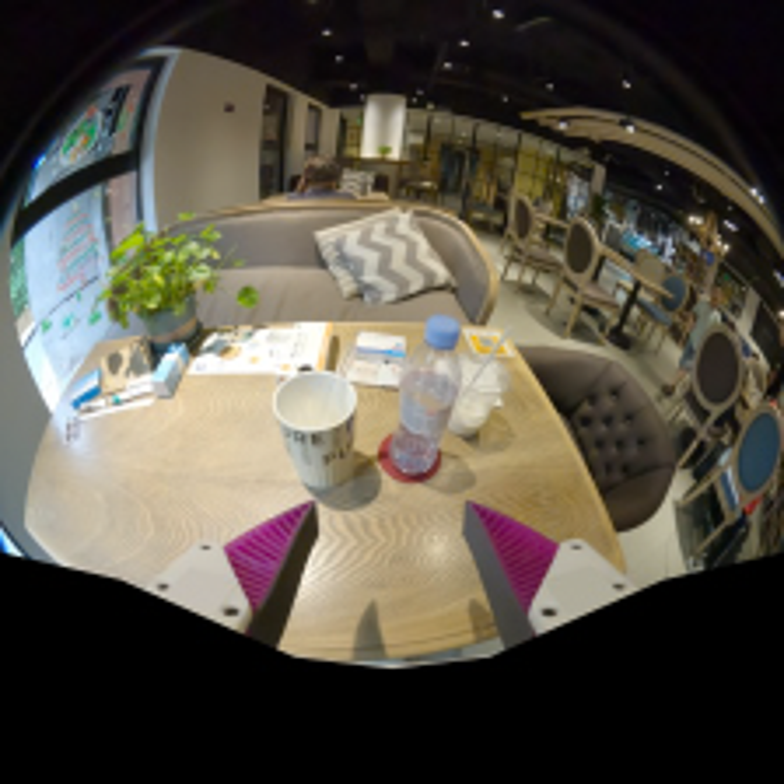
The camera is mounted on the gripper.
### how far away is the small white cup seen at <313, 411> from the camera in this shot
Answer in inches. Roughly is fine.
14 in, roughly.

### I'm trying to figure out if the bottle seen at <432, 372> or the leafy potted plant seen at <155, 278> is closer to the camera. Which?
Looks like the bottle.

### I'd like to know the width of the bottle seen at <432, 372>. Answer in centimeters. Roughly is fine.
Roughly 5 cm.

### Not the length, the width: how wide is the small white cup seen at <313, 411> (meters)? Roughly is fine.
Looks like 0.07 m.

